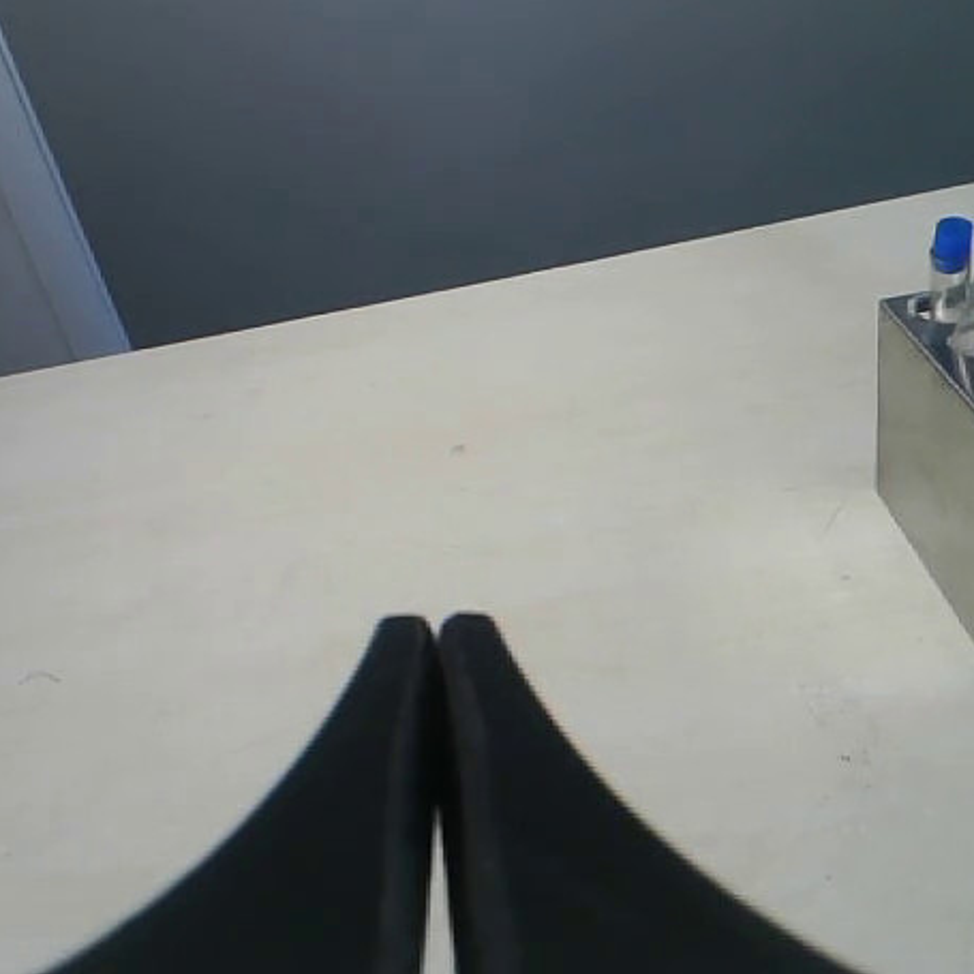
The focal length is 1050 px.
To center the gripper on the rack at 951,465, go left or right?
Looks like right.
How far must the end effector move forward until its tips are level with the rack at 951,465?
Looks like 0.232 meters.
